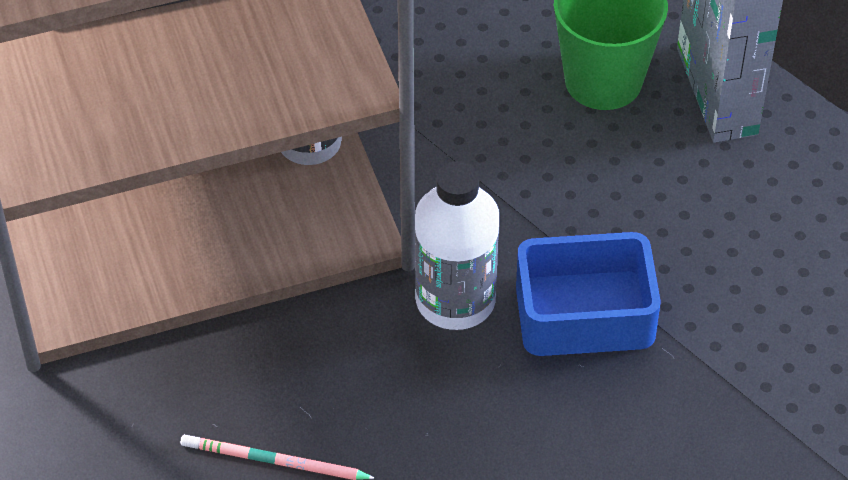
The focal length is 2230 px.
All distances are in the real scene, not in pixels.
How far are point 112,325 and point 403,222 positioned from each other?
22.8 centimetres

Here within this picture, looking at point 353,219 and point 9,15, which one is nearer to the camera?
point 9,15

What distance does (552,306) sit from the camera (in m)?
1.670

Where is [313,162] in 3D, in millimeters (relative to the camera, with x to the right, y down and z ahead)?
(-86, -60, 1739)

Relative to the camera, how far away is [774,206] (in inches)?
68.18

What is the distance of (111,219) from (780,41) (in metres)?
0.764

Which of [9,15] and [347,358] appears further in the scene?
[347,358]

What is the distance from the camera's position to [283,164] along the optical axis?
5.712 ft

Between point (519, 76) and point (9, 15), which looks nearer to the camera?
point (9, 15)

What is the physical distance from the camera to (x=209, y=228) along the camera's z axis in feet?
5.586

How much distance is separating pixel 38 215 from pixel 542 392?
41.2cm

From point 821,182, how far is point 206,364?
501 millimetres

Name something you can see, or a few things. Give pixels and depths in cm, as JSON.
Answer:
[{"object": "pen", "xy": [273, 458], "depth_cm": 158.5}, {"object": "tray", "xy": [587, 293], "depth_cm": 167.7}]

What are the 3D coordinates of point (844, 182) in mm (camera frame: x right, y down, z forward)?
(329, -45, 1746)

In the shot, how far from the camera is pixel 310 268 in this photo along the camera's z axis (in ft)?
5.509

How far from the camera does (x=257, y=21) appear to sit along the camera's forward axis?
5.253ft

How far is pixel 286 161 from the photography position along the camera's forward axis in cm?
174.3

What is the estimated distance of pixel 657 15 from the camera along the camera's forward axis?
1.757m
